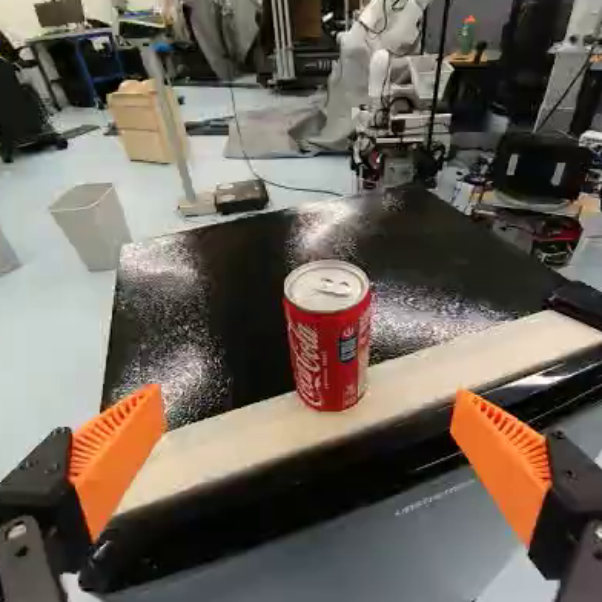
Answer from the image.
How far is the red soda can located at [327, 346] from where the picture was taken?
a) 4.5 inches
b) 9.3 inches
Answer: b)
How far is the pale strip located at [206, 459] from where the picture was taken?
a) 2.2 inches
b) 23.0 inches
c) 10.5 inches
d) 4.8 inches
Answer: c)
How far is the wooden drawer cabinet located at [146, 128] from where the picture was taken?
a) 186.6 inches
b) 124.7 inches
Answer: b)
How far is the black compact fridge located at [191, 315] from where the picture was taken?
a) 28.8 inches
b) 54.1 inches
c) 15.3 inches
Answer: c)
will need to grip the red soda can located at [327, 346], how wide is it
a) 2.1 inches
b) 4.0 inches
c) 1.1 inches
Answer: a)
